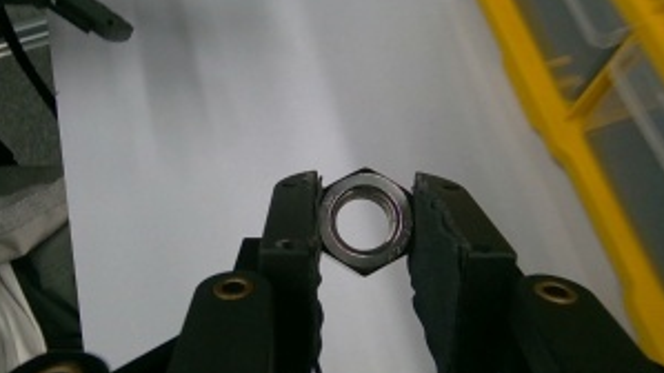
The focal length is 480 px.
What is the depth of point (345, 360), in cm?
27.6
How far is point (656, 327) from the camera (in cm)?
24.6
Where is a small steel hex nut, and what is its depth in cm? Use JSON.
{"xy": [365, 185], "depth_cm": 9.8}
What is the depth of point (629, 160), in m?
0.252
